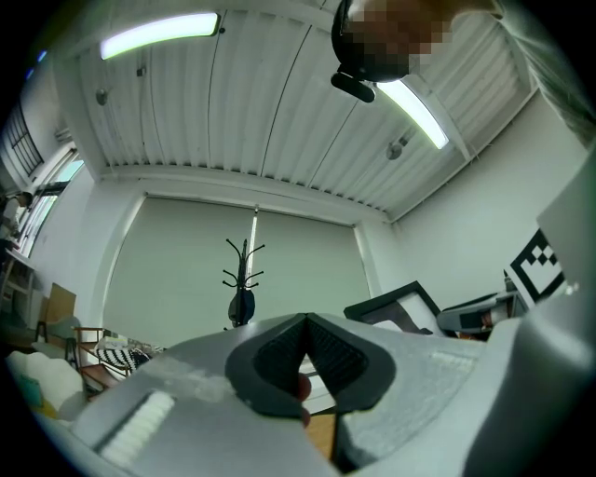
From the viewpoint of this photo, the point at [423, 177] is 70.9 inches away.
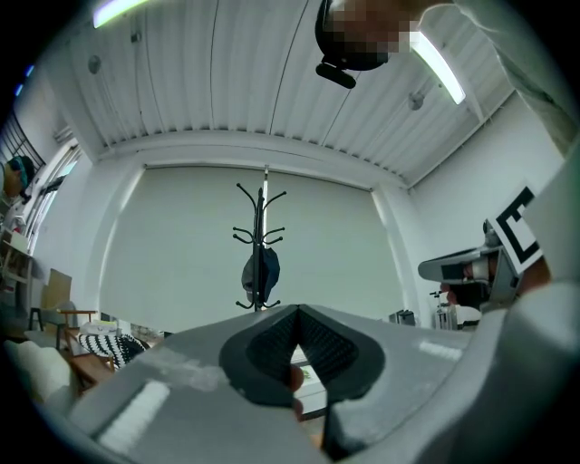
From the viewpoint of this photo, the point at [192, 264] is 39.6 inches away.
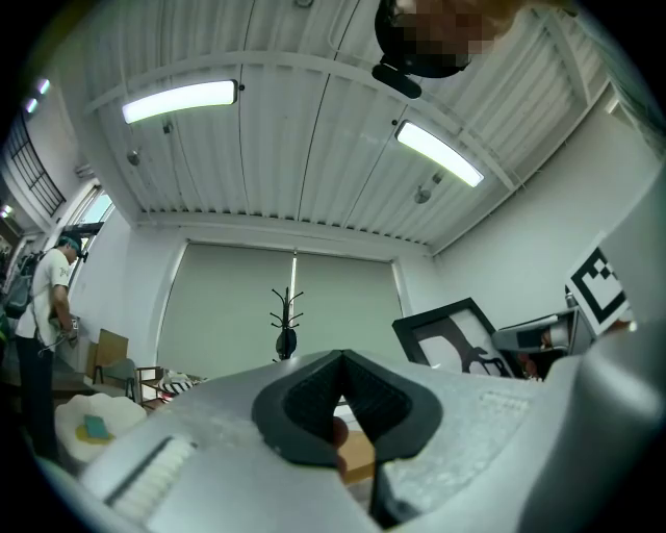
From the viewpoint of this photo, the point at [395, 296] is 98.3 inches away.
